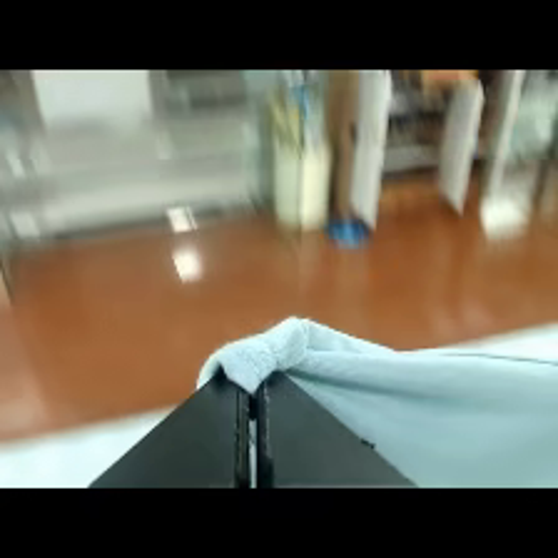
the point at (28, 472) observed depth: 873 millimeters.
